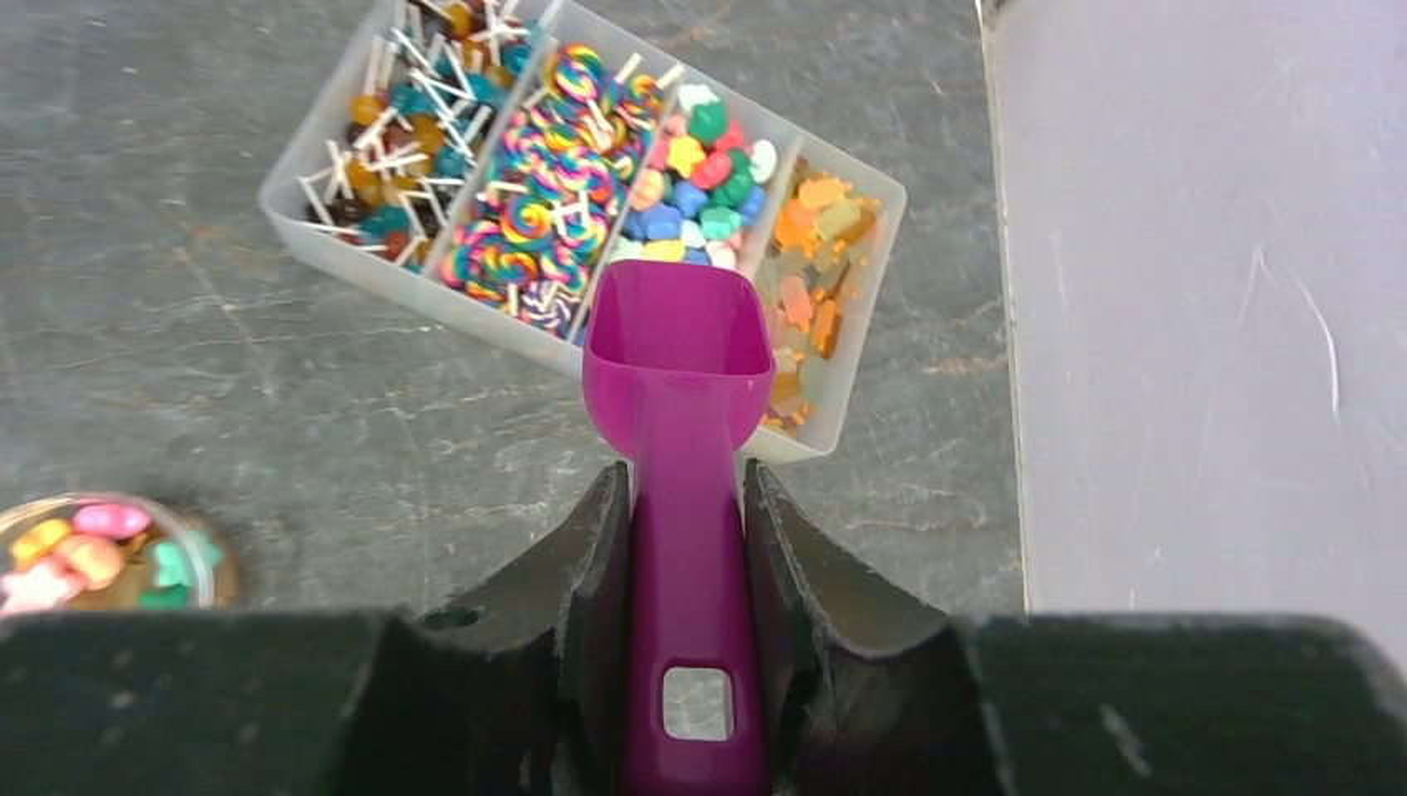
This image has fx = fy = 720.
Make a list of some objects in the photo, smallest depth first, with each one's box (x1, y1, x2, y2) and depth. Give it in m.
1. clear bowl: [0, 493, 241, 610], 0.293 m
2. white plastic bin: [259, 0, 906, 464], 0.315 m
3. rainbow swirl lollipop: [440, 245, 470, 289], 0.348 m
4. colorful candy: [299, 0, 541, 270], 0.354 m
5. rainbow swirl lollipop: [481, 245, 538, 287], 0.356 m
6. rainbow swirl lollipop: [499, 196, 554, 252], 0.360 m
7. colorful candy: [440, 43, 682, 340], 0.361 m
8. rainbow swirl lollipop: [539, 242, 586, 292], 0.365 m
9. rainbow swirl lollipop: [554, 146, 594, 197], 0.367 m
10. rainbow swirl lollipop: [584, 153, 624, 207], 0.374 m
11. rainbow swirl lollipop: [543, 43, 616, 114], 0.379 m
12. rainbow swirl lollipop: [617, 75, 664, 126], 0.394 m
13. colorful candy: [622, 85, 777, 270], 0.396 m
14. orange gummy candy: [796, 176, 850, 211], 0.415 m
15. colorful candy: [753, 159, 879, 436], 0.423 m
16. clear divided candy tray: [259, 0, 906, 464], 0.427 m

